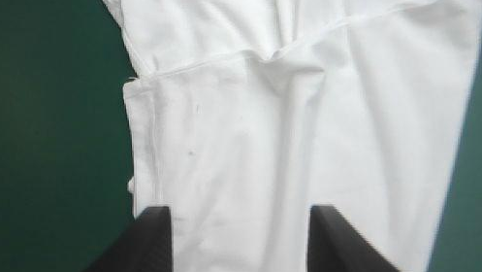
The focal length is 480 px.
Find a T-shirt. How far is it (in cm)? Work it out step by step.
Position in the image: (302, 37)
Endpoints: (132, 136), (459, 136)
Size in pixels = 459 - 132 = 327 px
Physical size: about 24.6 cm
Distance from the camera = focal length * physical size / size in pixels = 480 * 24.6 / 327 = 36.1 cm
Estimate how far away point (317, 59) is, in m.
0.37
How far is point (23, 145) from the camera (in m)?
0.39
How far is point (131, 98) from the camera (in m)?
0.38
